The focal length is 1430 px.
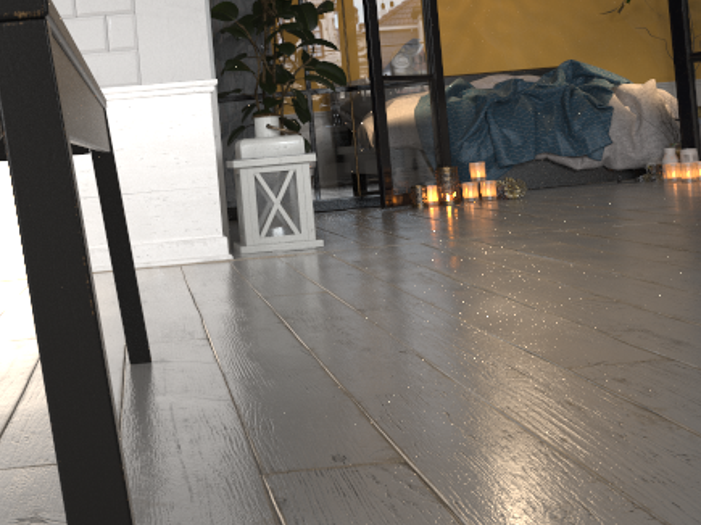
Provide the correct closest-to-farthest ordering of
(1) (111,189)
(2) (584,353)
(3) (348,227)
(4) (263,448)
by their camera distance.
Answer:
(4) (263,448), (2) (584,353), (1) (111,189), (3) (348,227)

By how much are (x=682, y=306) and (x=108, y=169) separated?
1.07 metres

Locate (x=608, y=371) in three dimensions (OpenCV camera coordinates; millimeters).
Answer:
(354, 147, 2044)

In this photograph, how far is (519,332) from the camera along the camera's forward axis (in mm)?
2493

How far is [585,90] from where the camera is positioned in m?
8.49

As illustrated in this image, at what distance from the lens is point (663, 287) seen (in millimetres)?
2998

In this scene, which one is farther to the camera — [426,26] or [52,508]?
[426,26]

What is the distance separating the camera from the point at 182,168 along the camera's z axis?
4.65m

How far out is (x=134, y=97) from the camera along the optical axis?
4599mm

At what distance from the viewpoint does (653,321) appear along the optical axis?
251cm

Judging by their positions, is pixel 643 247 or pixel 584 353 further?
pixel 643 247

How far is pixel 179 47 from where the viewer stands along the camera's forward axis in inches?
181

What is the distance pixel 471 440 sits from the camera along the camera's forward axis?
1.64m

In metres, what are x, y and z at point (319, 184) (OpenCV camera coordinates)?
(-0.16, -0.41, 7.53)

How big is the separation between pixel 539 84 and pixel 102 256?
14.8ft

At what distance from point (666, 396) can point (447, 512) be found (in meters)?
0.57

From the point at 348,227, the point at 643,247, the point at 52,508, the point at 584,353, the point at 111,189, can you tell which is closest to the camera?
the point at 52,508

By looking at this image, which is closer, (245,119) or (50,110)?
(50,110)

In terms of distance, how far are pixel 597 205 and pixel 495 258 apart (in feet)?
7.21

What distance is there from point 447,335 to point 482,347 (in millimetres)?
164

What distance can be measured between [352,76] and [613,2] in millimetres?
3584

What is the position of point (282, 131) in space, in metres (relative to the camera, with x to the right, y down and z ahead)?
(-0.23, -0.46, 4.94)

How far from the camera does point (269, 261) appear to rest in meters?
4.48
